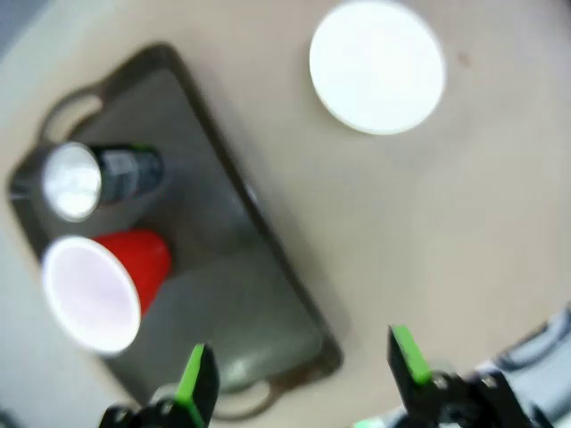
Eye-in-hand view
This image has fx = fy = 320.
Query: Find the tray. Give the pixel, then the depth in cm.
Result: (224, 268), 32.5 cm
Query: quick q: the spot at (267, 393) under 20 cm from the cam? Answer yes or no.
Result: No
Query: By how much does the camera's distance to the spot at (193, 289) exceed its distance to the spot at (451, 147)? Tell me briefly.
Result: Close to 4.3 cm.
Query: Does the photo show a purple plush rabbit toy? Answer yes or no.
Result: No
